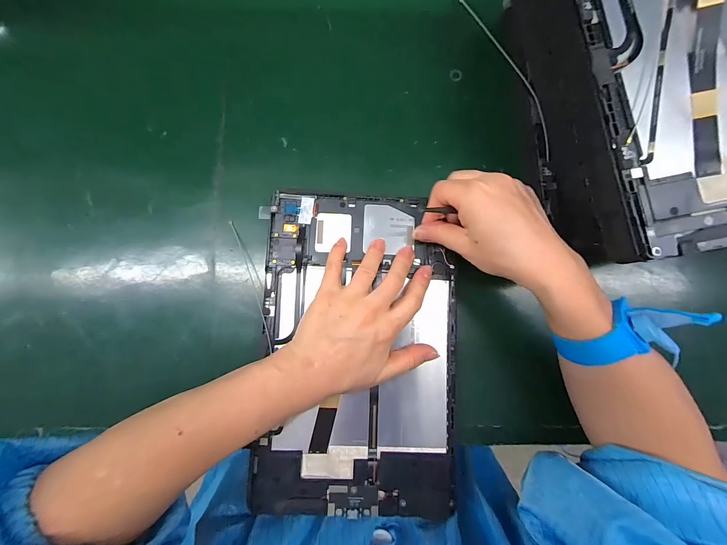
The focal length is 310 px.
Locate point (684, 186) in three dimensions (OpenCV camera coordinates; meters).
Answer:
(0.177, -0.048, 0.171)

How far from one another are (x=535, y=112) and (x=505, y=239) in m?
0.146

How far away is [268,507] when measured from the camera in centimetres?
21.9

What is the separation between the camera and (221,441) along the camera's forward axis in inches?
7.08

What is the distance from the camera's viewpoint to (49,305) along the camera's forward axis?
0.249m

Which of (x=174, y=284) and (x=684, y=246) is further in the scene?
(x=174, y=284)

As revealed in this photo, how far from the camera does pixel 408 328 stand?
0.245 metres

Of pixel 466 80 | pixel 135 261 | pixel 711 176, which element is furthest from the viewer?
pixel 466 80

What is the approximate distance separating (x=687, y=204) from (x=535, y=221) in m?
0.076

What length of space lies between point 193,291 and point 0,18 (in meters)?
0.310

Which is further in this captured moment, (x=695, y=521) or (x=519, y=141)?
(x=519, y=141)

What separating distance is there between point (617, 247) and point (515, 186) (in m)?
0.069

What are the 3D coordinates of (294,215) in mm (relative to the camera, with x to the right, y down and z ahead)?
(-55, -46, 248)

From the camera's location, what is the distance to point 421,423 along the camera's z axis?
0.992 ft

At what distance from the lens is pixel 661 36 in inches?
7.06

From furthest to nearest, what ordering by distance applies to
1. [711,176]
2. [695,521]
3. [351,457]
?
[351,457]
[711,176]
[695,521]

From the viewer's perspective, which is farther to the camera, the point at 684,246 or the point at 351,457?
the point at 351,457

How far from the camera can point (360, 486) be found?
22.6cm

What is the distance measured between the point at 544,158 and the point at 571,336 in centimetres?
14.6

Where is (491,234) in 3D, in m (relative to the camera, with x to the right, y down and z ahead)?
(0.078, -0.023, 0.188)

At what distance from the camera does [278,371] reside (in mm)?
197

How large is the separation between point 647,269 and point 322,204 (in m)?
0.285

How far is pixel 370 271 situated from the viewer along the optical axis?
0.225 m
